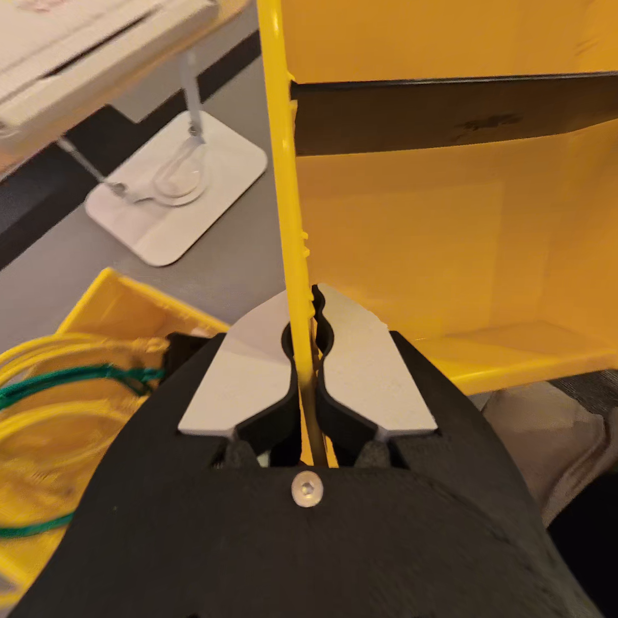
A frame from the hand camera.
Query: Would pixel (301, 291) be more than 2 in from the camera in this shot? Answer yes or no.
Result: yes
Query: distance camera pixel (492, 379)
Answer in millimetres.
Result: Approximately 158 mm.
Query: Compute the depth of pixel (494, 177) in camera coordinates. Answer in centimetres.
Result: Somewhere near 17.3 cm.
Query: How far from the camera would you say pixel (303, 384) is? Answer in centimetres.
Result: 9.2 cm or so.
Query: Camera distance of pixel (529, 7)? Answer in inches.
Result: Roughly 5.9 in.
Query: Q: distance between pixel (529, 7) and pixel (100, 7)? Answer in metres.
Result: Close to 0.291 m.
